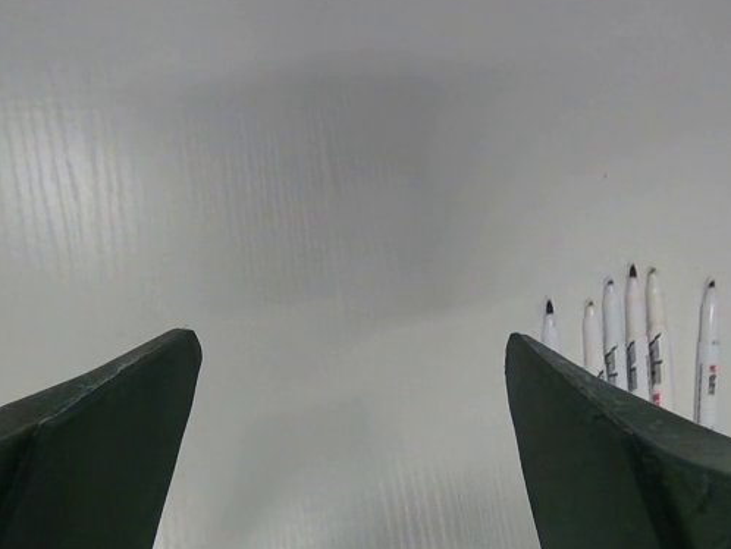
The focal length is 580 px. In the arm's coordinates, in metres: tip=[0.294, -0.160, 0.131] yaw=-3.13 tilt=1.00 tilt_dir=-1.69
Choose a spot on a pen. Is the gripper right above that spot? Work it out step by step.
Pen: at (636, 333)
Where the gripper would land: (328, 346)
Gap right in the image ≈ 0.153 m
Gap up in the image ≈ 0.006 m
Image right, in the arm's axes = (cos(yaw), sin(yaw)) = (cos(-3.13), sin(-3.13)) = (-1.000, -0.012)
Image up, in the arm's axes = (-sin(yaw), cos(yaw)) = (0.012, -1.000)
Move = gap right × image right + gap up × image up = 0.153 × (-1.000, -0.012) + 0.006 × (0.012, -1.000) = (-0.153, -0.008) m
Target = tip + move = (0.294, -0.160) + (-0.153, -0.008) = (0.141, -0.168) m
Length of the move = √((-0.153)² + (-0.008)²) = 0.153 m
Lined up (within 0.02 m)? 0.153 ≥ 0.02, so no
